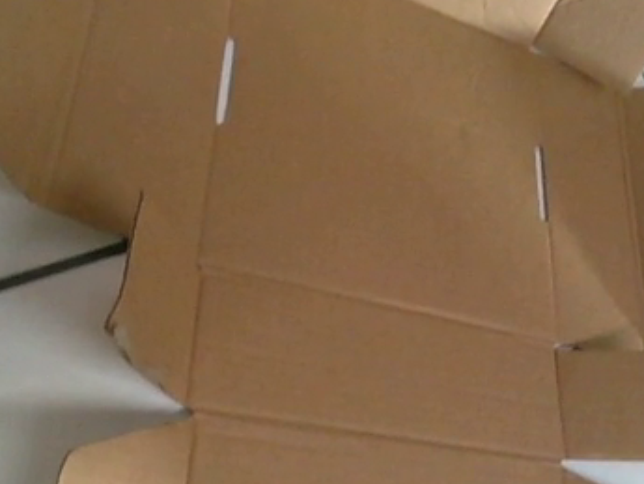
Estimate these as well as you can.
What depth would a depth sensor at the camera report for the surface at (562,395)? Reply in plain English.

The surface at (562,395) lies at roughly 28.7 cm from the camera.

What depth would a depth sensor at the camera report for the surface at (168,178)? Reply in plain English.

The surface at (168,178) lies at roughly 25.3 cm from the camera.

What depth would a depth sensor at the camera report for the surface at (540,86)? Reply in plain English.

The surface at (540,86) lies at roughly 35.0 cm from the camera.

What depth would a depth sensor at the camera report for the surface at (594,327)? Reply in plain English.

The surface at (594,327) lies at roughly 30.9 cm from the camera.

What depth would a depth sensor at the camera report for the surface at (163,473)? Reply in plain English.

The surface at (163,473) lies at roughly 21.4 cm from the camera.

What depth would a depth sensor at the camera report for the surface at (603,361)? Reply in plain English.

The surface at (603,361) lies at roughly 30.0 cm from the camera.

